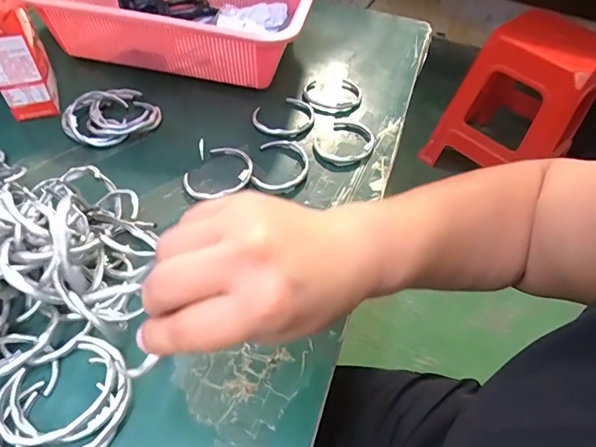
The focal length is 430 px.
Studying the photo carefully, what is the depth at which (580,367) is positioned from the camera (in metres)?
0.178

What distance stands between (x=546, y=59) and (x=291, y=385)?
1181 millimetres

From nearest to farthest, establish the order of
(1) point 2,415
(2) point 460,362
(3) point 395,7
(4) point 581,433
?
(4) point 581,433
(1) point 2,415
(2) point 460,362
(3) point 395,7

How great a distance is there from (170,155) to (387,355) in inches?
33.39

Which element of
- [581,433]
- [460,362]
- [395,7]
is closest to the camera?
[581,433]

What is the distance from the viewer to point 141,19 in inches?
16.72

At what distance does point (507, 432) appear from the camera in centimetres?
19.2

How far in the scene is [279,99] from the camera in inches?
18.80

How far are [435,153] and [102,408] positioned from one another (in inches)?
53.85

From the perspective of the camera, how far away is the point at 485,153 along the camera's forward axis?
4.402 ft

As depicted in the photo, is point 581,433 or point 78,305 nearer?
point 581,433

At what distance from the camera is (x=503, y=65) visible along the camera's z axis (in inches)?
46.74

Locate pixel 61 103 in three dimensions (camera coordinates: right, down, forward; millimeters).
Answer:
(-253, -128, 462)

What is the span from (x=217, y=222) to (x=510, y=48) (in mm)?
1230

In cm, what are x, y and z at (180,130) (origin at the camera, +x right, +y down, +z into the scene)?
(-11.9, -9.4, 43.8)

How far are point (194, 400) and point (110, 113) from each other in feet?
1.013

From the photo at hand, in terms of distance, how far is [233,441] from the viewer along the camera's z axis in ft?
0.868

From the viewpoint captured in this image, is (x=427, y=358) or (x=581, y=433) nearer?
(x=581, y=433)

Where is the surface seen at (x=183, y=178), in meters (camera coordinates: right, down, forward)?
(-0.105, -0.042, 0.396)

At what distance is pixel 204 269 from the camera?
18.4cm

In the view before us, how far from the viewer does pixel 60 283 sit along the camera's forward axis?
0.258 metres

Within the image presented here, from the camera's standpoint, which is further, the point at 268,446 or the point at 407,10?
the point at 407,10

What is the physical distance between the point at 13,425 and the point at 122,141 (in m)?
0.257
